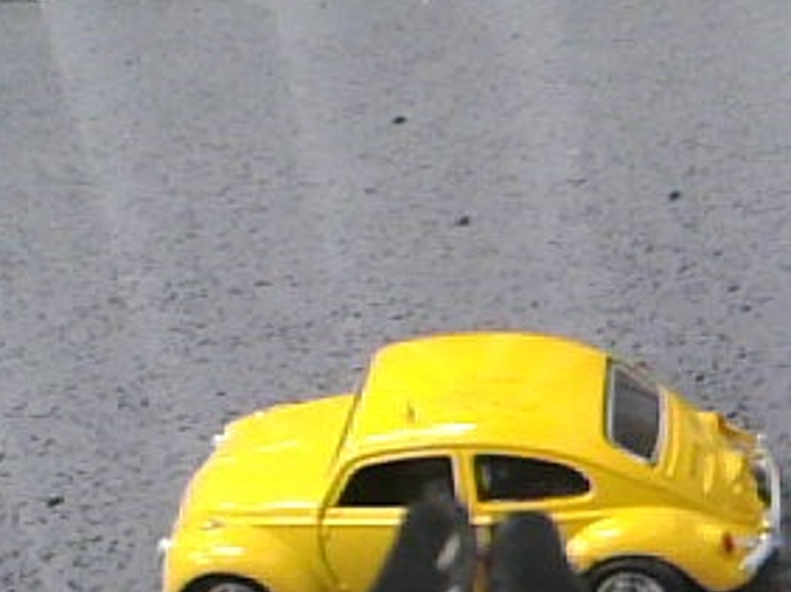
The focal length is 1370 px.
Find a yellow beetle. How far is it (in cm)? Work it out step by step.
Pixel: (511, 422)
Opposite edges: (185, 492), (777, 483)
Apparent size = √((777 − 185)² + (492 − 483)²) = 592 px
True size ≈ 10.5 cm
Distance = focal length × true size ÷ apparent size = 1370 × 10.5 ÷ 592 = 24.3 cm
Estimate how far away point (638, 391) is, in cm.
23.6
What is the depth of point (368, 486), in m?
0.228
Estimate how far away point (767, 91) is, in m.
0.442
